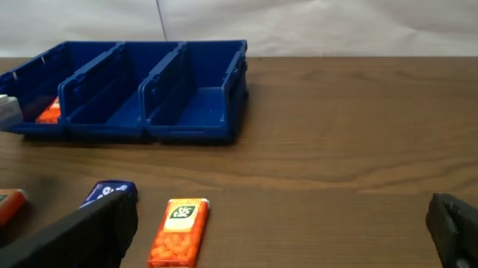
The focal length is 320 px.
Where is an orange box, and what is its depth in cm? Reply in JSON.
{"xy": [176, 245], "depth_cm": 25.3}
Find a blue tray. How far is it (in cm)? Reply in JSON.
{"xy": [162, 90], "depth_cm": 39.0}
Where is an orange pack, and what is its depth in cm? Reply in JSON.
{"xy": [48, 118], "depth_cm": 41.5}
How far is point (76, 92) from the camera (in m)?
0.376
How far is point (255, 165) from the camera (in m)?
0.355
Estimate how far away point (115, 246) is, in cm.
8.5
